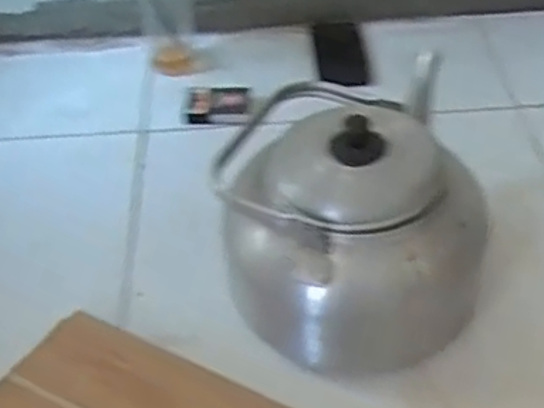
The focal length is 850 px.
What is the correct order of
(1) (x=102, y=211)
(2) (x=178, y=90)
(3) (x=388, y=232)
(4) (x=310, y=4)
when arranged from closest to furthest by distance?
1. (3) (x=388, y=232)
2. (2) (x=178, y=90)
3. (4) (x=310, y=4)
4. (1) (x=102, y=211)

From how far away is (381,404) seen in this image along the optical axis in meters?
0.798

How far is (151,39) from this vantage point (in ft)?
4.070

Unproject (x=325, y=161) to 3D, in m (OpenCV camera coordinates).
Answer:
(0.050, -0.039, 0.781)

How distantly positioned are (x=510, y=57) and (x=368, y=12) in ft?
0.797

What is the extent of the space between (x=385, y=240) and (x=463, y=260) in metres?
0.093

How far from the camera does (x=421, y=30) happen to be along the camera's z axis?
128.1 centimetres

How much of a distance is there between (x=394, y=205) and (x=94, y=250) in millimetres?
961

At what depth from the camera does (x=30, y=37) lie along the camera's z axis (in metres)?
1.350

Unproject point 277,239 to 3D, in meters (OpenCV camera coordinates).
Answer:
(0.005, 0.032, 0.762)

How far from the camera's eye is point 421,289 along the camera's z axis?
77.4cm

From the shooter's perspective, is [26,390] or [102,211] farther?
[102,211]

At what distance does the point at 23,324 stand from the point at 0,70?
1.544ft

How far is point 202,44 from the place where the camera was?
50.28 inches

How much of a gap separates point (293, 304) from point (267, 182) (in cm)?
11.7

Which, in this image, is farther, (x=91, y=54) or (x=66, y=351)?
(x=91, y=54)

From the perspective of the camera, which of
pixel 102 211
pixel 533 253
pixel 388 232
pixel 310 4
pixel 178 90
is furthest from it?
pixel 102 211

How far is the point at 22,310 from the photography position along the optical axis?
1.548 meters

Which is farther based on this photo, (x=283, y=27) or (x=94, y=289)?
(x=94, y=289)

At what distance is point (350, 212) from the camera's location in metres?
0.755

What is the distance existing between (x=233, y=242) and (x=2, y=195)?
684mm

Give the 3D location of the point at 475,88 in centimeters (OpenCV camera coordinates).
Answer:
(27.5, -15.6, 113.9)

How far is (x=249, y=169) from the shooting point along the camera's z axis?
800 millimetres
